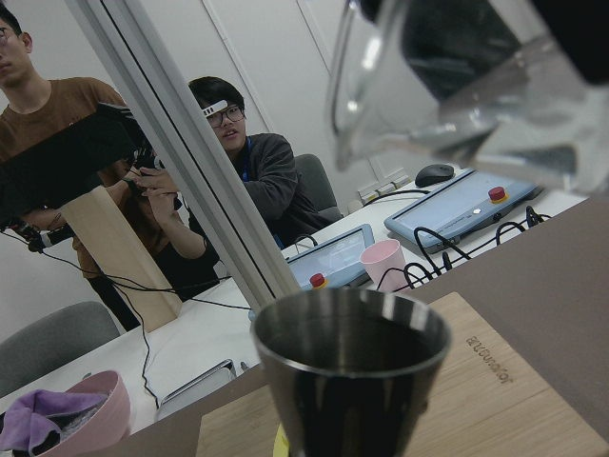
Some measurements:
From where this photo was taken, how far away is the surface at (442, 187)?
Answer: approximately 40.4 inches
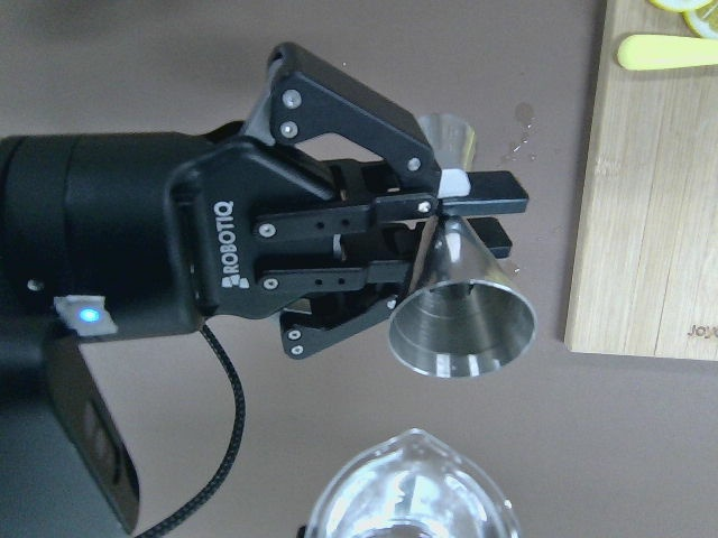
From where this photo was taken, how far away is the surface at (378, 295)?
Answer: approximately 8.5 inches
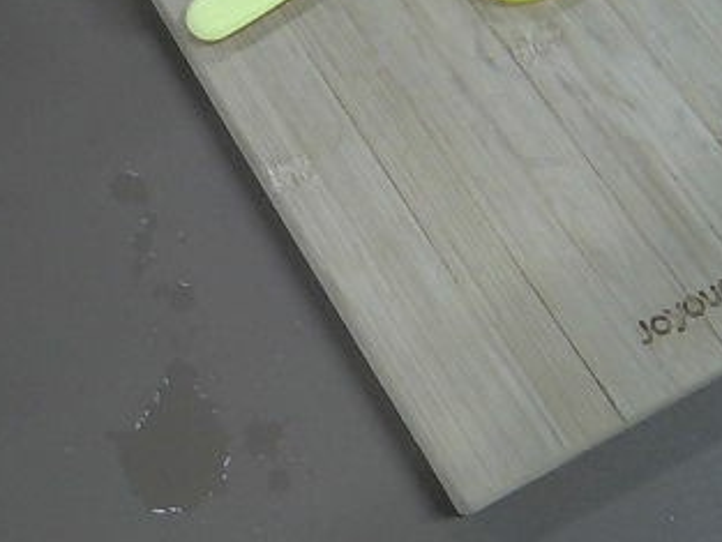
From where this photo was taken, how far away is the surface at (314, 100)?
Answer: approximately 16.7 inches
